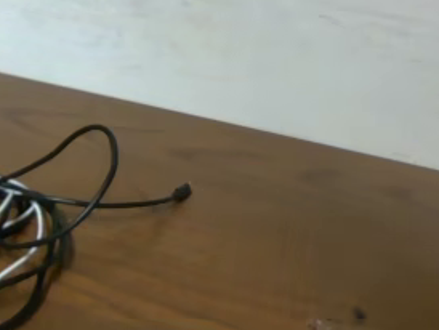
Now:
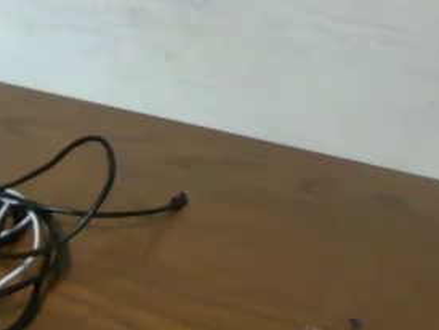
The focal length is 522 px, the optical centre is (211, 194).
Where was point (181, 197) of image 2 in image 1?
[185, 188]
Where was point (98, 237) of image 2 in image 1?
[101, 228]
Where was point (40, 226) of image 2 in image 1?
[44, 217]
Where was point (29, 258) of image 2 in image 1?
[33, 248]
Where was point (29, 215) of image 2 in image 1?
[33, 206]
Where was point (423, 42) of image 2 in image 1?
[429, 32]
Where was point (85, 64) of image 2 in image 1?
[88, 55]
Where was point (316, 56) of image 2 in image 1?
[320, 47]
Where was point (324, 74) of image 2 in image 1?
[328, 65]
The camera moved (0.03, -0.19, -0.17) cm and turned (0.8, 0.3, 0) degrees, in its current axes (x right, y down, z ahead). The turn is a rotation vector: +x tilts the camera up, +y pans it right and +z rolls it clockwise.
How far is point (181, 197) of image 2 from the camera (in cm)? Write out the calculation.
In image 1: (185, 188)
Lens distortion: small
Without the rotation = (185, 188) rotated by (-0.8, -0.3, 0) degrees = (182, 195)
Disparity in y = 195 - 197 = -2 px, too small to triangulate
Estimated depth ≈ 46.6 cm
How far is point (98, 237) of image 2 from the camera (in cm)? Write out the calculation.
In image 1: (101, 228)
Lens distortion: small
Without the rotation = (101, 228) rotated by (-0.8, -0.3, 0) degrees = (98, 235)
Disparity in y = 235 - 237 = -2 px, too small to triangulate
Estimated depth ≈ 41.0 cm
